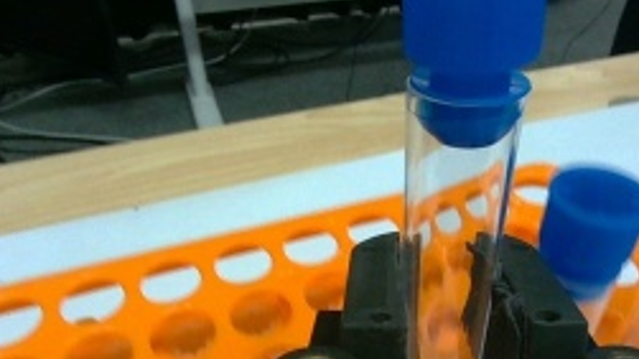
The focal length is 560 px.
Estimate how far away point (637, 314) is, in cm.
11.4
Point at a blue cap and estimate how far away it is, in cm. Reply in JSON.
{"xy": [579, 235], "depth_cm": 8.4}
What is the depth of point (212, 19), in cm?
187.6
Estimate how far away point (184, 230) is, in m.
0.257
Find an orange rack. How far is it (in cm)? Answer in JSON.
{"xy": [126, 344], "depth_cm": 15.4}
